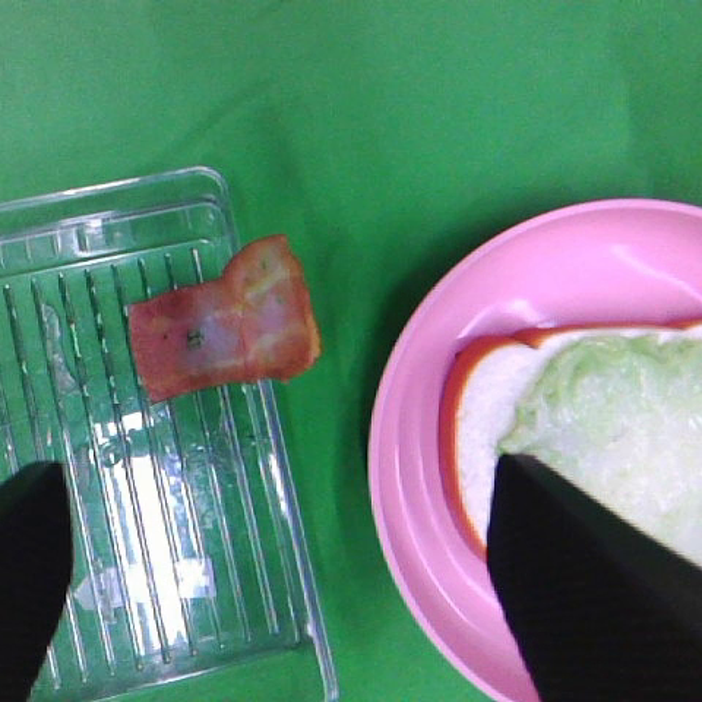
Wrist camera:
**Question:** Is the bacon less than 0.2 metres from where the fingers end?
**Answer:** Yes.

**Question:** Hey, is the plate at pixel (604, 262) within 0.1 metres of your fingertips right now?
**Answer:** No.

